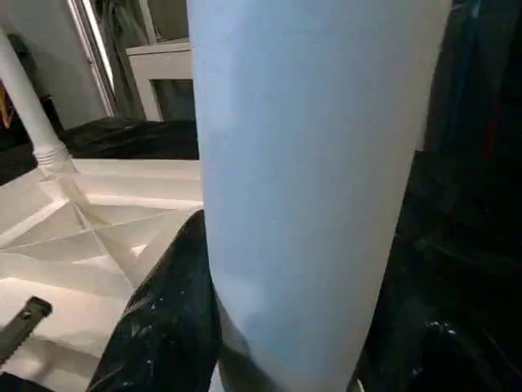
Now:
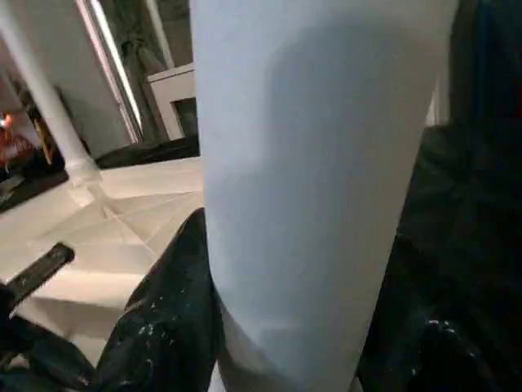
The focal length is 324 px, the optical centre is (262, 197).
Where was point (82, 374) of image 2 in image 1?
out of view
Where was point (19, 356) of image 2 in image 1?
out of view
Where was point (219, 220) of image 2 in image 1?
on the gripper
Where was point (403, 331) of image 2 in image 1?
on the gripper
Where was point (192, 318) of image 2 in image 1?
on the gripper
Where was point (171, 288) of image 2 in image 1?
on the gripper
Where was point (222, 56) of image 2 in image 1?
out of view
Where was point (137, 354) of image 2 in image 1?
on the gripper
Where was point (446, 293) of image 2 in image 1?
on the gripper
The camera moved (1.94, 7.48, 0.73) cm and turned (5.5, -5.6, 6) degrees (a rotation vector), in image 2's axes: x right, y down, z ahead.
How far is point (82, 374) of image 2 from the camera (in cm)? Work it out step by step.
Match in image 1: out of view, so can't triangulate
Depth by eye: about 17.0 cm
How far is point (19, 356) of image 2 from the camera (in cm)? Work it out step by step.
Match in image 1: out of view, so can't triangulate
Depth by eye: about 16.6 cm
